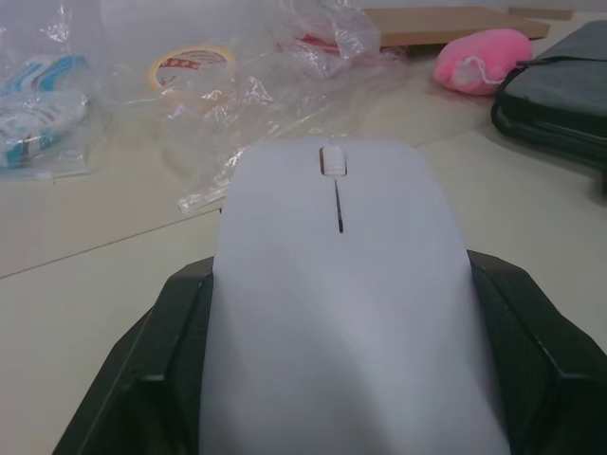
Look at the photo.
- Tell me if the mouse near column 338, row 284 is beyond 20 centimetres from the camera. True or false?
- false
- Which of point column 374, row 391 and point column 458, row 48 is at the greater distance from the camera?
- point column 458, row 48
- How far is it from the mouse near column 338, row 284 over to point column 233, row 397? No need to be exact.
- 3 centimetres
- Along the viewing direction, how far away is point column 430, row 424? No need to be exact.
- 6 centimetres
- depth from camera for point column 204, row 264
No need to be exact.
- 9 centimetres
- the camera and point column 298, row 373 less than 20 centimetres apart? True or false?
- true
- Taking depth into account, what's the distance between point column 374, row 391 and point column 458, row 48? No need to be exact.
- 39 centimetres
